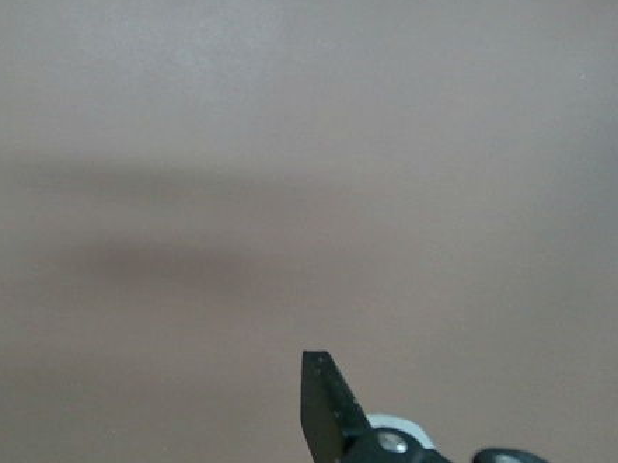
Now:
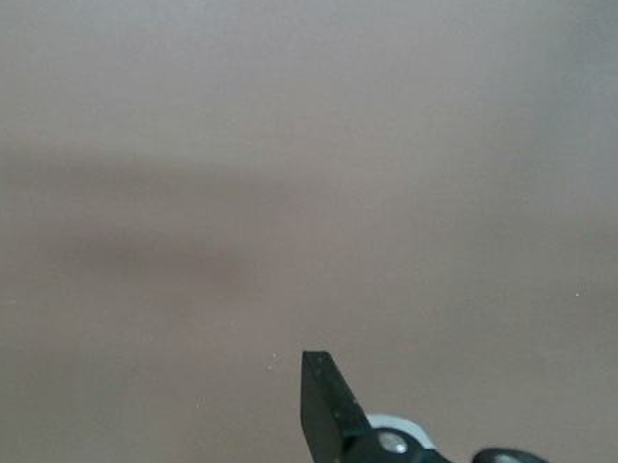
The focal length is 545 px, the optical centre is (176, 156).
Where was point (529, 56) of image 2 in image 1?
[559, 184]
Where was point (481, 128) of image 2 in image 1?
[512, 259]
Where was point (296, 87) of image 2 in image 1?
[313, 223]
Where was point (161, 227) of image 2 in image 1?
[177, 369]
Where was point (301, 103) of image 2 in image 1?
[320, 238]
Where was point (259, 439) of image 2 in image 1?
out of view
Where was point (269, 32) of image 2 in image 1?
[284, 169]
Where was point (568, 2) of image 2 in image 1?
[598, 128]
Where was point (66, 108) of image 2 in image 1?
[76, 249]
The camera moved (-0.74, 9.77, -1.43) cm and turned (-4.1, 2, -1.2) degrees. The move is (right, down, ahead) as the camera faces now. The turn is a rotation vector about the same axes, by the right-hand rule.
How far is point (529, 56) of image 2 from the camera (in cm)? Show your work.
Match in image 1: (559, 184)
Lens distortion: small
With the camera's turn undone = (559, 184) rotated by (4.1, -2, 1.2) degrees = (530, 152)
Disparity in y = 152 - 56 = 96 px
Pixels from centre = 152 - 156 = -4 px
Depth = (focal length × move down - pixels from centre × move ahead) / disparity = (545 × 9.77 - (-4) × (-1.43)) / 96 = (5324.65 - 5.72) / 96 = 5318.93 / 96 = 55.4 cm
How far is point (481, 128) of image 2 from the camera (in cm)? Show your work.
Match in image 1: (512, 259)
Lens distortion: small
With the camera's turn undone = (512, 259) rotated by (4.1, -2, 1.2) degrees = (481, 224)
Disparity in y = 224 - 128 = 96 px
Pixels from centre = 224 - 156 = 68 px
Depth = (focal length × move down - pixels from centre × move ahead) / disparity = (545 × 9.77 - 68 × (-1.43)) / 96 = (5324.65 - (-97.24)) / 96 = 5421.89 / 96 = 56.5 cm
